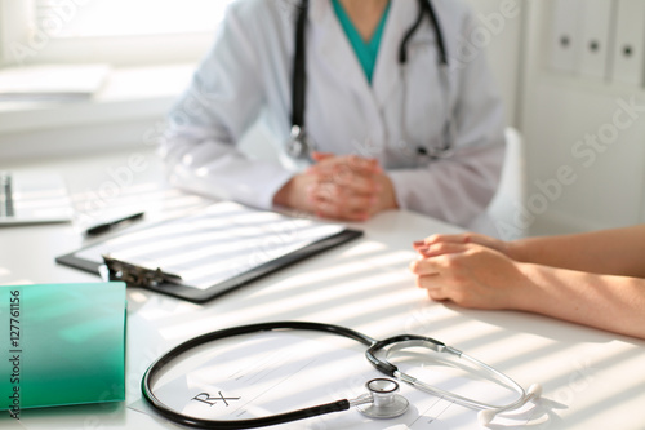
I need to know which is nearer the camera, the stethoscope on desk at pixel column 367, row 403 or the clipboard at pixel column 213, row 248.
stethoscope on desk
With the gripper opened to 0.086m, will the stethoscope chest piece at pixel column 383, row 399 fit between the fingers? True or false?
true
Quick question, how long is the clipboard at pixel column 213, row 248 (m)? Just the number.
0.37
Depth-wise, the stethoscope chest piece at pixel column 383, row 399 or the metal clip on clipboard at pixel column 138, row 274: which comes first?
stethoscope chest piece
